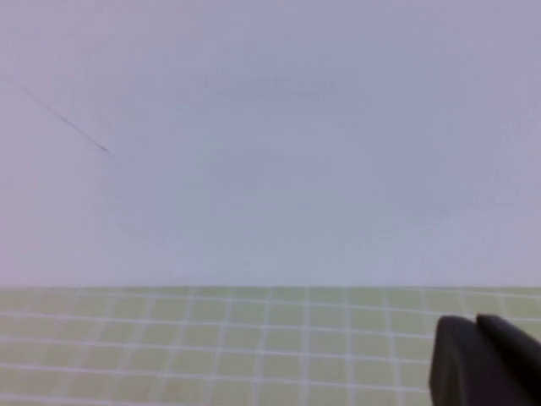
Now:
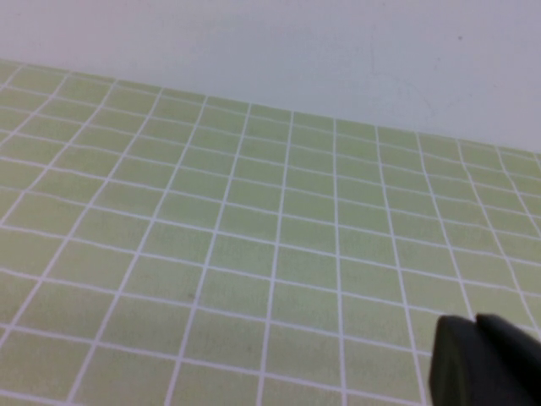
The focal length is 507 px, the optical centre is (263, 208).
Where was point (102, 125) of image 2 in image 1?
[119, 346]
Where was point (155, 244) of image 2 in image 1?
out of view
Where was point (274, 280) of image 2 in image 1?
out of view
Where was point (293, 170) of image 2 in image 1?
[293, 364]
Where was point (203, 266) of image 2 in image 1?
out of view
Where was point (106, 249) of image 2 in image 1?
out of view
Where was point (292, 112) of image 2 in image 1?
[288, 291]
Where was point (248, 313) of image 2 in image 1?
out of view
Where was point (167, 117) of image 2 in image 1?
[176, 322]
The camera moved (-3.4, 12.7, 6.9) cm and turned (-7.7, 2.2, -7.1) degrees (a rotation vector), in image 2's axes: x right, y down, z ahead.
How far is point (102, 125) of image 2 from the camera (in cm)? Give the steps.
Match in image 1: (119, 346)
Lens distortion: small
Corrected for the turn = (119, 346) rotated by (7.7, -2.2, 7.1) degrees = (90, 257)
Disparity in y = 257 − 125 = 132 px
Pixels from centre = 257 − 208 = 49 px
Depth = (focal length × move down − pixels from centre × move ahead) / disparity = (507 × 12.7 − 49 × 6.9) / 132 = (6438.9 − 338.1) / 132 = 6100.8 / 132 = 46.2 cm
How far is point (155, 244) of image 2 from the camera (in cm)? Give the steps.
Match in image 1: out of view, so can't triangulate
Depth by eye ≈ 36.2 cm
